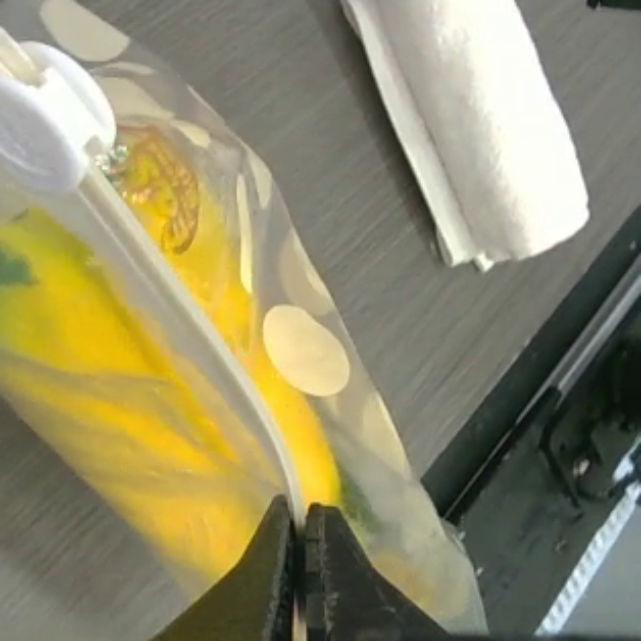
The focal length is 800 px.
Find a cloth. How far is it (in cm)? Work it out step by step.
Location: (433, 15)
Edge pixels: (392, 123), (539, 64)
Apparent size = sqrt((539 - 392)**2 + (123 - 64)**2) = 158 px
Physical size ~ 8.4 cm
Distance = focal length * physical size / apparent size = 800 * 8.4 / 158 = 42.5 cm
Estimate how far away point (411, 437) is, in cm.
45.8
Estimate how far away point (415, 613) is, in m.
0.087
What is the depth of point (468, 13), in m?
0.390
